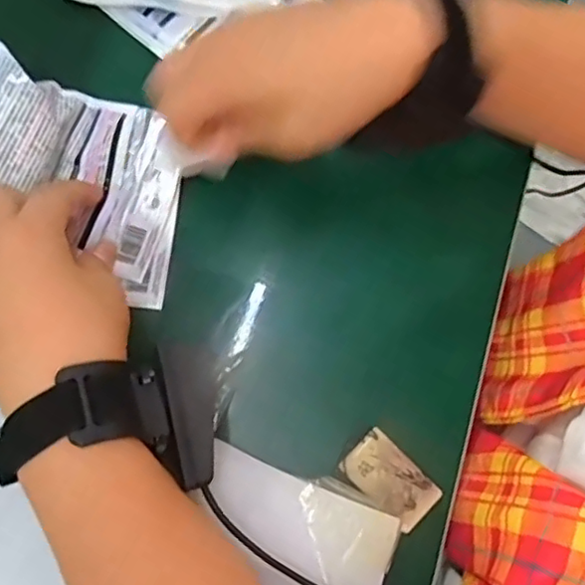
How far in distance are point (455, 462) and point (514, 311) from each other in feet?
0.351

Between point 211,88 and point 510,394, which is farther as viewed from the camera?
point 510,394

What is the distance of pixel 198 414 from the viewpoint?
0.982 feet

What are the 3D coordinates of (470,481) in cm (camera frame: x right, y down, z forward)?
(9.7, 10.2, 33.4)

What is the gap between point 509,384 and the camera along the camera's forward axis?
0.372m

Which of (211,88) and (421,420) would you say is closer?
(211,88)

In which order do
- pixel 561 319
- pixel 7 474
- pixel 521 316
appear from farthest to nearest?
pixel 521 316 → pixel 561 319 → pixel 7 474

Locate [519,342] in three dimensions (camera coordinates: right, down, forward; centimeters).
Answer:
(14.1, 3.1, 38.1)

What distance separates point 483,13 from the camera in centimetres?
28.6

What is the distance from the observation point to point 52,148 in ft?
1.148

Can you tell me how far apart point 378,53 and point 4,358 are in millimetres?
217

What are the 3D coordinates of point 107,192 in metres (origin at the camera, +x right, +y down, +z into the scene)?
(-0.109, -0.059, 0.363)

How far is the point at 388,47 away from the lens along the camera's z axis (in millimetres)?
275

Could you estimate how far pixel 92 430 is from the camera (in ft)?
0.808

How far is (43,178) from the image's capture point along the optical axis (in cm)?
34.6

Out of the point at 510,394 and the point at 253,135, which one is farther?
the point at 510,394

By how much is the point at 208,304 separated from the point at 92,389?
12.0 cm

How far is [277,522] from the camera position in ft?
1.009

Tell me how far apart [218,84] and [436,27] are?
0.104 metres

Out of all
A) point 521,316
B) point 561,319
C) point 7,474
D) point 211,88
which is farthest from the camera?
point 521,316

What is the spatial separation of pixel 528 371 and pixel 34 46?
593mm

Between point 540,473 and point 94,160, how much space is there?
0.294 meters

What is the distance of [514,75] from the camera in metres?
0.306
